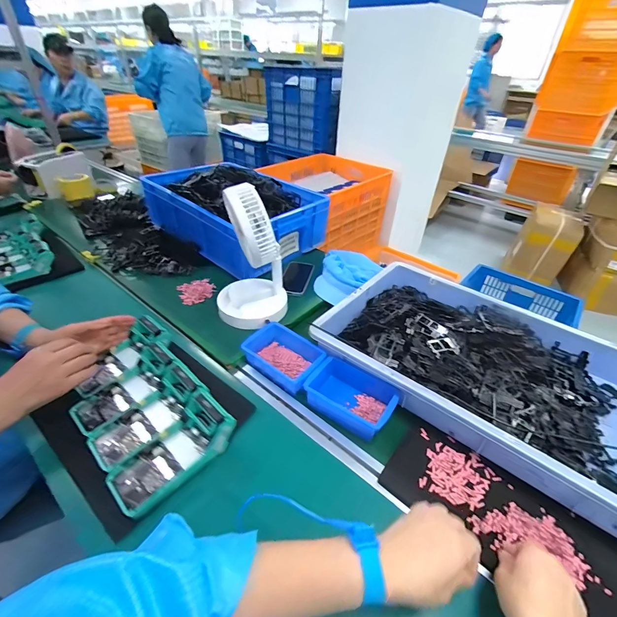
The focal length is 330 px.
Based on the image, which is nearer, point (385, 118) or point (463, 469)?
point (463, 469)

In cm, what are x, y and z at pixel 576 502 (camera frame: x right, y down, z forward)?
(36.0, 26.0, 43.8)

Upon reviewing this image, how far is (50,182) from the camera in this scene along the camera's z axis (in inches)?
41.87

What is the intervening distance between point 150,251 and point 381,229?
1142mm

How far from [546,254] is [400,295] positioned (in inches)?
69.62

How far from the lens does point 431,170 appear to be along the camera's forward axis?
1786mm

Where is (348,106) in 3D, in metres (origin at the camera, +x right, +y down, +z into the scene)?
(0.184, -0.934, 1.508)

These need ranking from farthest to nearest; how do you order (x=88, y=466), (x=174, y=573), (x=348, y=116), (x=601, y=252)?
1. (x=601, y=252)
2. (x=348, y=116)
3. (x=88, y=466)
4. (x=174, y=573)

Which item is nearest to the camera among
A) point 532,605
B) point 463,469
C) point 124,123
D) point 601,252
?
point 532,605

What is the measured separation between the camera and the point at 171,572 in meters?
0.259

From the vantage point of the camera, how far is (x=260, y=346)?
2.195 ft

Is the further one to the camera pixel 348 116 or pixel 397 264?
pixel 348 116

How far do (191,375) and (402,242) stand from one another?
1806 millimetres

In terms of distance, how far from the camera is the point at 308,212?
2.885 ft

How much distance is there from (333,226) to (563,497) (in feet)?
3.791

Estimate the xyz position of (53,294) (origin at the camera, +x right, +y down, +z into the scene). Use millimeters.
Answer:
(-622, -33, 797)

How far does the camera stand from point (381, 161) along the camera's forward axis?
1.742m

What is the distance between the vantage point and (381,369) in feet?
1.830

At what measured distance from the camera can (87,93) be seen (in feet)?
5.459

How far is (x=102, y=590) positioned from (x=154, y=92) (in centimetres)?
207.0

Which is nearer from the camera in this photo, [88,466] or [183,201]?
[88,466]

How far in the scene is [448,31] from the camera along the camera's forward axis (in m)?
1.373

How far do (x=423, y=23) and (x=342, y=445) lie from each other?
1.667 meters
